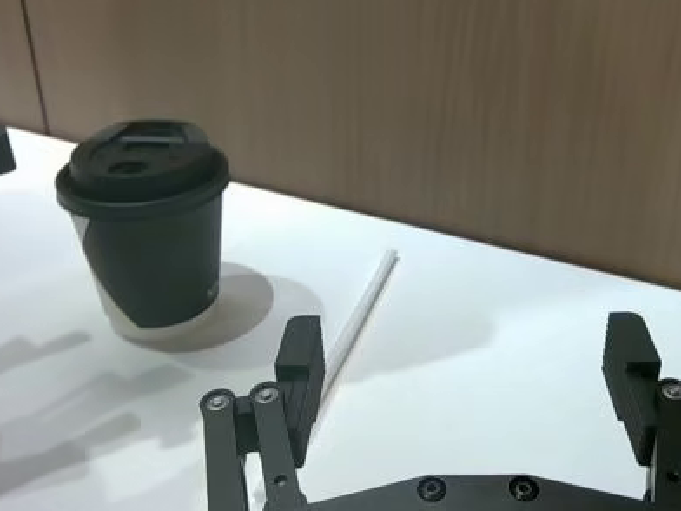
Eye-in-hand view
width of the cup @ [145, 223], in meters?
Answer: 0.078 meters
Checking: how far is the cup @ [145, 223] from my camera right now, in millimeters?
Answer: 345 millimeters
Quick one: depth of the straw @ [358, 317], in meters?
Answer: 0.417 meters
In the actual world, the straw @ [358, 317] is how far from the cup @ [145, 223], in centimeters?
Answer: 13.9 centimeters
